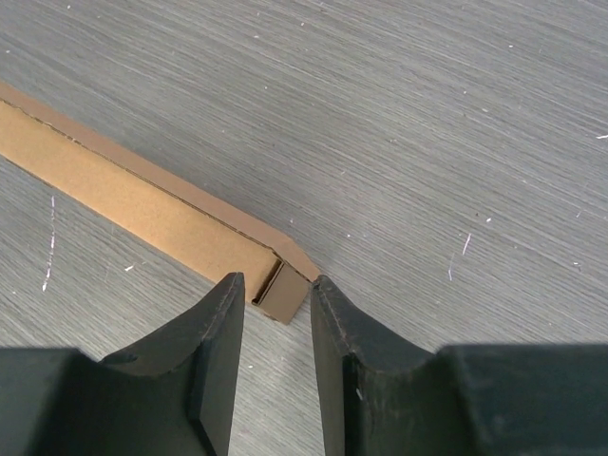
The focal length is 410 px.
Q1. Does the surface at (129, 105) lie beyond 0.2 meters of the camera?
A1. Yes.

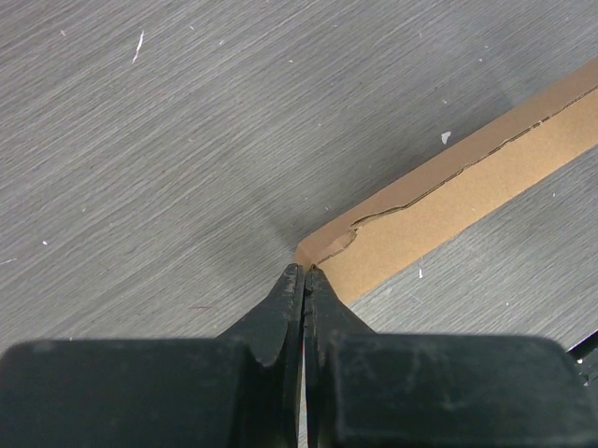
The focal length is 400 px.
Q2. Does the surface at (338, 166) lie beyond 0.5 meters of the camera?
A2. No.

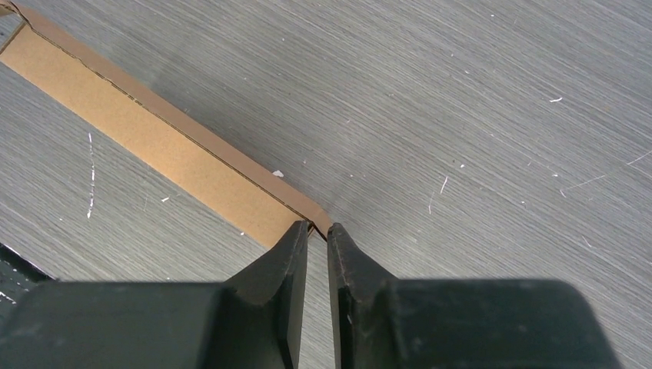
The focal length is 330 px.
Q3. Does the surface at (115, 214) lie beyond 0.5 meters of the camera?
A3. No.

